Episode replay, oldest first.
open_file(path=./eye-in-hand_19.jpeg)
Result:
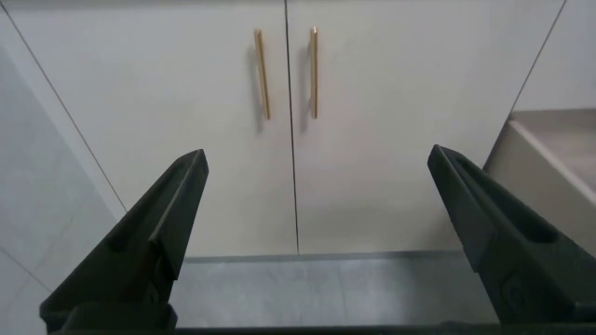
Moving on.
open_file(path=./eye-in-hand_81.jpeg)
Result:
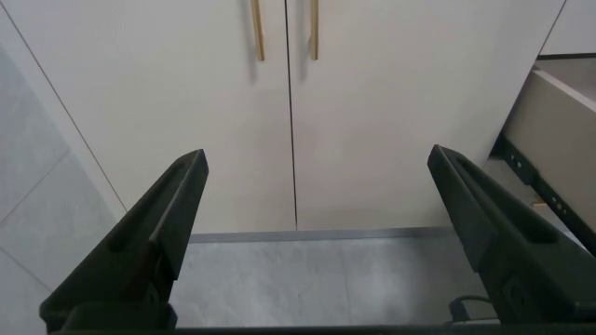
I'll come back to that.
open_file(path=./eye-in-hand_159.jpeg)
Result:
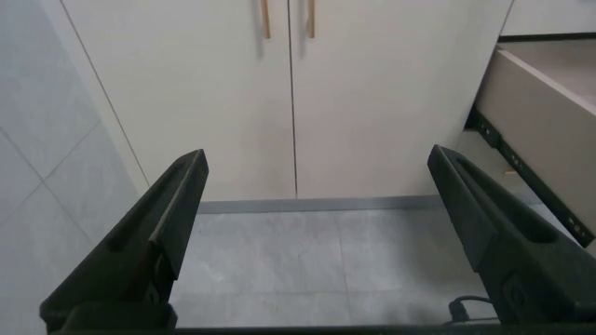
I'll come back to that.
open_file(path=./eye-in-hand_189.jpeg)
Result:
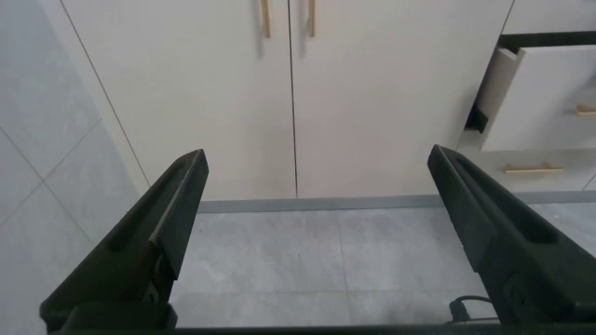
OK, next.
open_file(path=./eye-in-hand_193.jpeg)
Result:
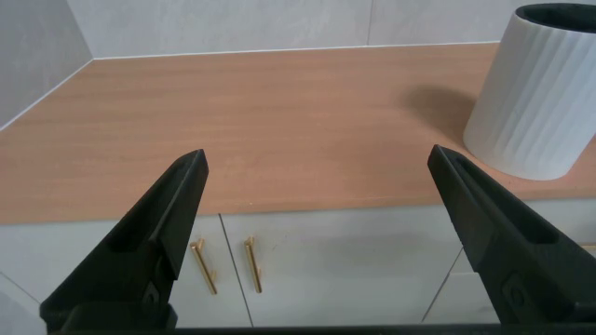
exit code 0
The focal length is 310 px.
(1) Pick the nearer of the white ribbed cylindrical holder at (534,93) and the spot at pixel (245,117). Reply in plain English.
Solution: The closer one is the white ribbed cylindrical holder at (534,93).
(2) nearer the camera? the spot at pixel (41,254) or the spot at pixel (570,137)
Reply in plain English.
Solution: Looks like the spot at pixel (570,137).
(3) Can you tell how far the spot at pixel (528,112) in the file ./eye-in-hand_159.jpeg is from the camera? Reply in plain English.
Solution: It's about 54.2 centimeters away.
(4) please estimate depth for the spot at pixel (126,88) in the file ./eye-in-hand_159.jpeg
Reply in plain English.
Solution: Roughly 66.1 centimeters.
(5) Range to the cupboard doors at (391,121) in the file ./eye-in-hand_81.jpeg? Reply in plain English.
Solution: That's 57.9 centimeters.
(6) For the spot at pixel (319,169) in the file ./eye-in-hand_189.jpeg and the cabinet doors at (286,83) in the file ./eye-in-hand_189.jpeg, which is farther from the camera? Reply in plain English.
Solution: The more distant is the spot at pixel (319,169) in the file ./eye-in-hand_189.jpeg.
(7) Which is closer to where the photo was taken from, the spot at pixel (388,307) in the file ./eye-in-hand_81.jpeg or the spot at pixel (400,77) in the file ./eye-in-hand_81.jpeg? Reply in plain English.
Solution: It's the spot at pixel (400,77) in the file ./eye-in-hand_81.jpeg.
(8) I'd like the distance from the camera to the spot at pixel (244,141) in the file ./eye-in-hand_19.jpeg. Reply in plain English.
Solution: I'd estimate 60.3 centimeters.
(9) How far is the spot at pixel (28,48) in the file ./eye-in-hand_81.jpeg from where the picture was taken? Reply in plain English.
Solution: It's 47.8 centimeters away.
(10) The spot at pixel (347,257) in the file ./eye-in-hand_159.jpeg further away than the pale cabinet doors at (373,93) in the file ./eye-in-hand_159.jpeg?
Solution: yes
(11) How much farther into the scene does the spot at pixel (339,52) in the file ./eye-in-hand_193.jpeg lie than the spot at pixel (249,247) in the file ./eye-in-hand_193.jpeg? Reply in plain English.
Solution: Looks like 40.5 centimeters.
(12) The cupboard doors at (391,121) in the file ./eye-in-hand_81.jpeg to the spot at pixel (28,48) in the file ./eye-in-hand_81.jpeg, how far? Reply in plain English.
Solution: It comes to 63.2 centimeters.
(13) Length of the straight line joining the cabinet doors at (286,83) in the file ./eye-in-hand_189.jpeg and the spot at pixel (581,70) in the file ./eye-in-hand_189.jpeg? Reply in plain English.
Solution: That's roughly 57.9 centimeters.
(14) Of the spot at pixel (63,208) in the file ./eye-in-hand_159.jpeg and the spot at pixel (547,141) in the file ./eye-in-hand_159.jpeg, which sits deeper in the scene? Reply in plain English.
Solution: The spot at pixel (63,208) in the file ./eye-in-hand_159.jpeg is more distant.
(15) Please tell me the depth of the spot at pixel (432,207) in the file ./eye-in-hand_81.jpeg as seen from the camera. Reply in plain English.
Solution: Depth: 75.5 centimeters.
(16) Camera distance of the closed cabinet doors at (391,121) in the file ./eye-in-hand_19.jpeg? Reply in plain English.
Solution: I'd estimate 57.4 centimeters.
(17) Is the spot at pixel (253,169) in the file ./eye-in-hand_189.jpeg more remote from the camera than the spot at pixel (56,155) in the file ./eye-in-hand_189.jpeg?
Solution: yes
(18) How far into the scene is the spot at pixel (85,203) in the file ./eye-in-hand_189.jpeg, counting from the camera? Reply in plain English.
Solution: I'd say 64.4 centimeters.
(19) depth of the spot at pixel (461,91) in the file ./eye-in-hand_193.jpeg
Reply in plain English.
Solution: I'd estimate 67.6 centimeters.
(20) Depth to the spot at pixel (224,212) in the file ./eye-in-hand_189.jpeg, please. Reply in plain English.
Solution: Depth: 101.7 centimeters.
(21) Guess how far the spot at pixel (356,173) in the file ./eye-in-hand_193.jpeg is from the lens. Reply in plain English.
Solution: I'd say 45.5 centimeters.
